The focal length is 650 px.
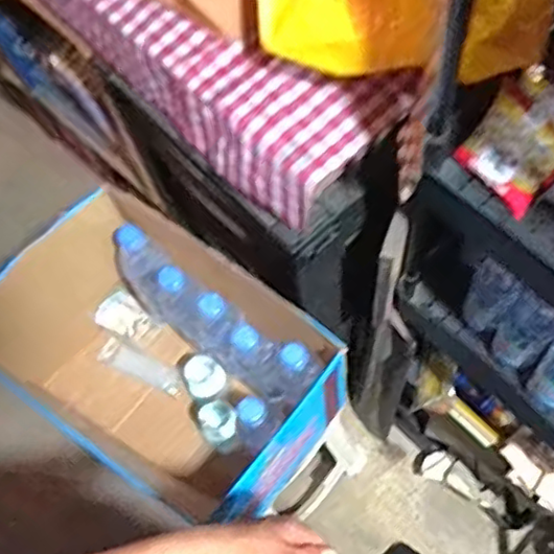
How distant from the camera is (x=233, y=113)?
2.536 feet

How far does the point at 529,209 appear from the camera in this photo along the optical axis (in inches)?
26.08

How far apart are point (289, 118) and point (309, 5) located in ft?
0.381

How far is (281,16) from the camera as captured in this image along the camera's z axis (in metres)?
0.703

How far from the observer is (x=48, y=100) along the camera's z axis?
1432mm

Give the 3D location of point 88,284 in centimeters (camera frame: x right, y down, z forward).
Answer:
(-27.0, 1.8, 100.2)

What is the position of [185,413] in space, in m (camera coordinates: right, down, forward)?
(-0.142, 0.219, 1.031)

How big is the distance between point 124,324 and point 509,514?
0.837m

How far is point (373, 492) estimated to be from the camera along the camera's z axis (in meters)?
1.352

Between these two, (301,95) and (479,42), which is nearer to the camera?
(479,42)

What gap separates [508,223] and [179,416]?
60.3 cm

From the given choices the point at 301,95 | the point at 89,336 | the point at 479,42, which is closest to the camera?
the point at 479,42

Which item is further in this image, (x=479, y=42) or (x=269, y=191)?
(x=269, y=191)

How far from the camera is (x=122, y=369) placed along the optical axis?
1.068 meters

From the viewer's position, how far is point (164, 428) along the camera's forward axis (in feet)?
3.384

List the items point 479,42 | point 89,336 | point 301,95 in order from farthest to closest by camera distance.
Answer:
point 89,336 → point 301,95 → point 479,42

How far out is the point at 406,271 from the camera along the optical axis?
2.911ft

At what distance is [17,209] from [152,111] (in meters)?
0.935

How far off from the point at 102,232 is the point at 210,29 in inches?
12.32

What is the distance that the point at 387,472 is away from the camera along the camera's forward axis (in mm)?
1365

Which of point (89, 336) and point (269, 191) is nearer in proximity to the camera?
point (269, 191)

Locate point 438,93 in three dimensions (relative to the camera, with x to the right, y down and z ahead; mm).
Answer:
(146, -160, 595)

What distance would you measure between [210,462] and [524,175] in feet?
2.024
